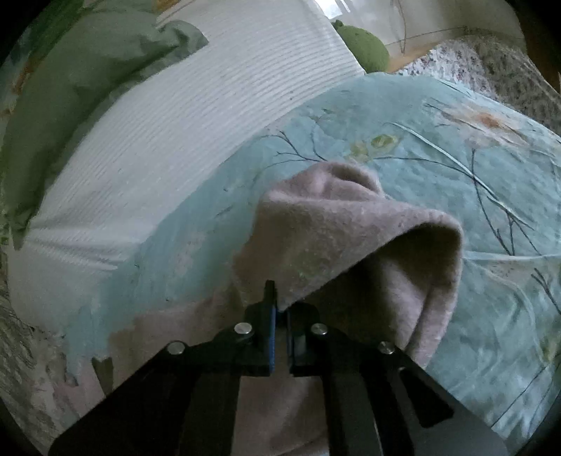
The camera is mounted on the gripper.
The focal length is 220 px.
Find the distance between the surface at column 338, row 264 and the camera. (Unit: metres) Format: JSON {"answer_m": 0.100}
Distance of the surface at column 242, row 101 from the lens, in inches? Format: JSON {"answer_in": 14.3}
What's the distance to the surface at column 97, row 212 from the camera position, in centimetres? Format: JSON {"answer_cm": 35.9}
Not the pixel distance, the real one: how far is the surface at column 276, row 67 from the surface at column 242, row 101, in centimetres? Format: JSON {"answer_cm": 10.2}
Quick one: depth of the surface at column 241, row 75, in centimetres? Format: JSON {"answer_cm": 33.9}
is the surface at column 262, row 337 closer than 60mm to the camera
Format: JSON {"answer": false}
